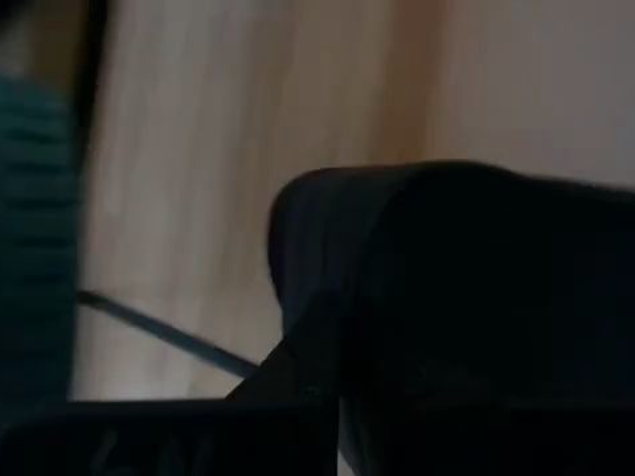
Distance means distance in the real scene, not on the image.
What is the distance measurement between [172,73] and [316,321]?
9.91 inches

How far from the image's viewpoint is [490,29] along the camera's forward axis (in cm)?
18.5

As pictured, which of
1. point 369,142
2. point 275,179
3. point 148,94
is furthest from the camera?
point 148,94

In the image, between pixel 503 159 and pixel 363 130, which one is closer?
pixel 503 159

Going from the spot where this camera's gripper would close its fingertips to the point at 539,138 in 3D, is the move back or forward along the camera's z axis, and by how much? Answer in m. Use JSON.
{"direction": "forward", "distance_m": 0.063}

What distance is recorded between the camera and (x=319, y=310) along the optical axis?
0.306ft

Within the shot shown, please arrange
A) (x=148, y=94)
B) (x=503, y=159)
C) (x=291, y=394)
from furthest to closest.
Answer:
(x=148, y=94), (x=503, y=159), (x=291, y=394)

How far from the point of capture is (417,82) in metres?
0.20

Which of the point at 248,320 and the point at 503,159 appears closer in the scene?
the point at 503,159

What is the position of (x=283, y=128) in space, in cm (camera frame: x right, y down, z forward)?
(-1.9, -6.0, 23.4)

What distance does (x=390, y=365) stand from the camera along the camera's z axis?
0.227 feet

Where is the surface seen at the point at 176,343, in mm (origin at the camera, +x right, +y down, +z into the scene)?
(-90, 67, 268)

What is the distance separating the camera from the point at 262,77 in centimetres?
24.4

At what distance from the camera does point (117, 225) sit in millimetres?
303

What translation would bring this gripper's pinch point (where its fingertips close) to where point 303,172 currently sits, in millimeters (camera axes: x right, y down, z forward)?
(-14, -54, 115)

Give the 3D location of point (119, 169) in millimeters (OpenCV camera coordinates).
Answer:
(-143, -49, 304)

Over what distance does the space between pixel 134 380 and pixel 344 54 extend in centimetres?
24.7

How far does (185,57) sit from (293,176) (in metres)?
0.12

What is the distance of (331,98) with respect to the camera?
22.1cm

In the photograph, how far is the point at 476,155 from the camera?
0.605 feet

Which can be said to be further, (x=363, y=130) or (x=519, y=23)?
(x=363, y=130)

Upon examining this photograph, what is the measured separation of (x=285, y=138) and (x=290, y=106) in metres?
0.02

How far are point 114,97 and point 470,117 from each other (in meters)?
0.26

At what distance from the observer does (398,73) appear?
20.4 cm

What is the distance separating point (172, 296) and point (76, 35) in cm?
22.5

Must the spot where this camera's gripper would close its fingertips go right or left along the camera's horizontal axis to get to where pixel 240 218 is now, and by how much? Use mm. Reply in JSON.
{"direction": "left", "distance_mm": 51}

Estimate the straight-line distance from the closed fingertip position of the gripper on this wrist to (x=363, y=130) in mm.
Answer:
126
